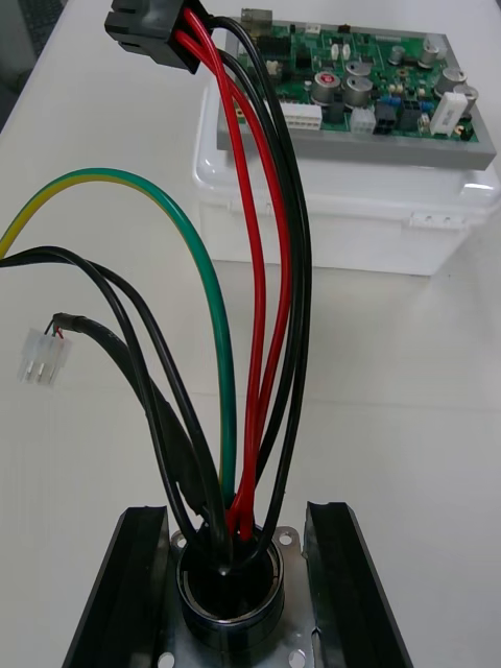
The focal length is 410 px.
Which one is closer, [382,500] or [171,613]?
[171,613]

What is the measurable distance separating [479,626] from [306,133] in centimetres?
34.9

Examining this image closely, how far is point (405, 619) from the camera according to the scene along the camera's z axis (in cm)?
26.8

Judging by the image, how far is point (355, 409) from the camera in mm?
338

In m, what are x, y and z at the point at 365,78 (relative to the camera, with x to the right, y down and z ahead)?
(0.084, -0.179, 0.286)

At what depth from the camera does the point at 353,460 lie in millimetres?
318

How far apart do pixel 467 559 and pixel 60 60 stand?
2.406 ft

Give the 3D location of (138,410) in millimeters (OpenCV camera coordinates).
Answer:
(-87, 63, 328)

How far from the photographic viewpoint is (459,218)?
31.9 centimetres

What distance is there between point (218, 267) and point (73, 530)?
0.251m

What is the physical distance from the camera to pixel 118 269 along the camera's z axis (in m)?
0.396

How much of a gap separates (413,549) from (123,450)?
0.734 feet

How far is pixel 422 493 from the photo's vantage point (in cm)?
30.8

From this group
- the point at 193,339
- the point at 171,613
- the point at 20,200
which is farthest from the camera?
the point at 20,200

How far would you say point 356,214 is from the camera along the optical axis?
0.321 metres

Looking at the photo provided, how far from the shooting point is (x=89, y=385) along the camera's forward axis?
33.7 centimetres

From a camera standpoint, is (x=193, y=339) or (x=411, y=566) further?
(x=193, y=339)

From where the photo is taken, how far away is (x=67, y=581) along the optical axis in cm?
26.7

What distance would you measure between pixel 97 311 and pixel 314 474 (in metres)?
0.234

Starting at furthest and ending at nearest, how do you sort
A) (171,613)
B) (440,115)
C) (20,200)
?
(20,200), (440,115), (171,613)

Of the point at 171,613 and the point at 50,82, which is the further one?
the point at 50,82

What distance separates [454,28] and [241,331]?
2.264 feet

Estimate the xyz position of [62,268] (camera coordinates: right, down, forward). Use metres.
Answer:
(-0.178, -0.062, 0.393)
